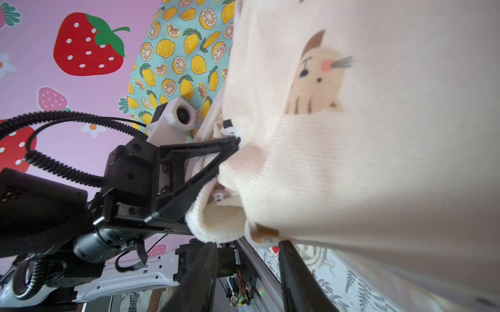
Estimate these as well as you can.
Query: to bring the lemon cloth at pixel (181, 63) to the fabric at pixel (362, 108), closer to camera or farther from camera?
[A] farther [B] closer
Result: [B] closer
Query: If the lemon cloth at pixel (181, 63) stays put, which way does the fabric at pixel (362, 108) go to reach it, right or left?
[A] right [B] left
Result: [B] left
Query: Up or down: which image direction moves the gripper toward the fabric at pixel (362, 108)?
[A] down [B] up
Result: [B] up
